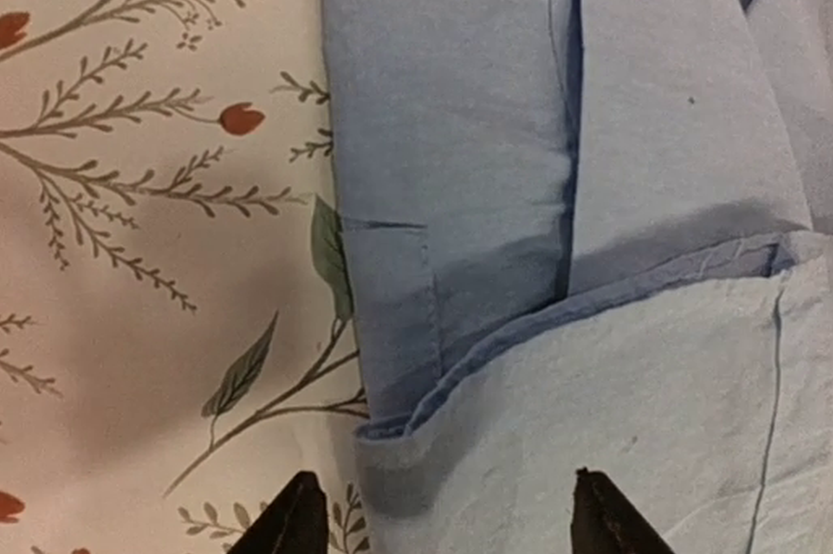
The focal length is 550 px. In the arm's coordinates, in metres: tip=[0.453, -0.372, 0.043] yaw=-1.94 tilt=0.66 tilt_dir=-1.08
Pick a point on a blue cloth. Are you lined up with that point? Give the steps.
Blue cloth: at (613, 272)
Going straight down, the gripper lands at: (405, 456)
Offset right in the image ≈ 0.062 m
Offset up in the image ≈ 0.039 m
Image right, in the arm's axes = (cos(yaw), sin(yaw)) = (cos(-1.94), sin(-1.94)) = (-0.361, -0.933)
Image up, in the arm's axes = (-sin(yaw), cos(yaw)) = (0.933, -0.361)
Move = offset right × image right + offset up × image up = 0.062 × (-0.361, -0.933) + 0.039 × (0.933, -0.361) = (0.014, -0.072) m
Goal = tip + move = (0.453, -0.372) + (0.014, -0.072) = (0.467, -0.444) m
Length of the move = √(0.014² + (-0.072)²) = 0.073 m
Lined up (within 0.02 m)? 0.073 ≥ 0.02, so no
